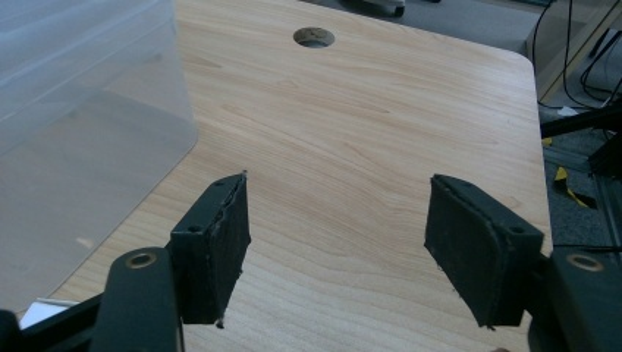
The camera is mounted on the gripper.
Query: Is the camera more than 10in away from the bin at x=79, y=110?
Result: No
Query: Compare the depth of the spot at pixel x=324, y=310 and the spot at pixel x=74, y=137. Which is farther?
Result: The spot at pixel x=324, y=310
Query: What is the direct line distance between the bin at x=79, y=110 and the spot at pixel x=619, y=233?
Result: 51.2in
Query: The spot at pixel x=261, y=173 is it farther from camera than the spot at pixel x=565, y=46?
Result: No
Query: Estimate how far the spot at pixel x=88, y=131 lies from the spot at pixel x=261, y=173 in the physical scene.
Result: 4.5in
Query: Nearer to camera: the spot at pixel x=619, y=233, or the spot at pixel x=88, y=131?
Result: The spot at pixel x=88, y=131
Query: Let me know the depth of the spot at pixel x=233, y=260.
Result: 3.3in
